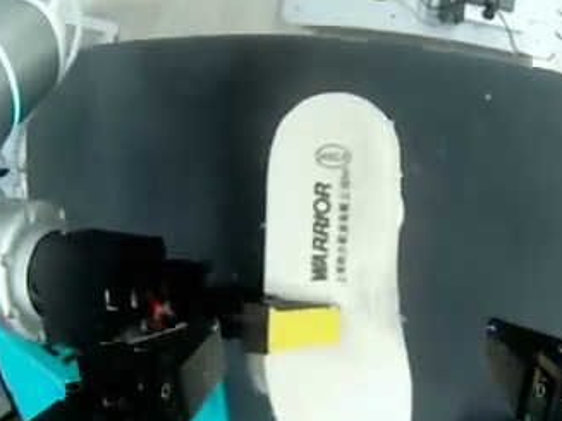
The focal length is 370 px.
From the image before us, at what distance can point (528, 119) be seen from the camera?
265 millimetres

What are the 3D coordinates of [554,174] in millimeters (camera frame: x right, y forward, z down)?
(249, 265, -33)

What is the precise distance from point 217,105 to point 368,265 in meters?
0.263

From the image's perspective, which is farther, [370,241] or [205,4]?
[205,4]

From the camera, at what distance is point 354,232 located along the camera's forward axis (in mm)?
178

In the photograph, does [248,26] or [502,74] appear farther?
[248,26]

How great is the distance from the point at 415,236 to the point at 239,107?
21.7 centimetres

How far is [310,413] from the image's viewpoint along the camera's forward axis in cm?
19.5

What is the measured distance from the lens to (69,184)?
487 millimetres

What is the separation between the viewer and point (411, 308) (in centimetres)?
34.1

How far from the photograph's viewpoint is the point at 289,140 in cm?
17.9

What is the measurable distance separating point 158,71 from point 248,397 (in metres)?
0.426

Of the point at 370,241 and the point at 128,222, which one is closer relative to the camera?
the point at 370,241

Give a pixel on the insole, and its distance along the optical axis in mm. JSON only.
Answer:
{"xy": [332, 279], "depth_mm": 184}

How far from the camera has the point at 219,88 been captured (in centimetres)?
36.8

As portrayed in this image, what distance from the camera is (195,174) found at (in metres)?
0.397

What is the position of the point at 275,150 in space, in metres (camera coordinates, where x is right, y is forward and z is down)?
(-0.003, 0.181, -0.030)

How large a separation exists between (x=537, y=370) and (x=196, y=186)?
375 mm
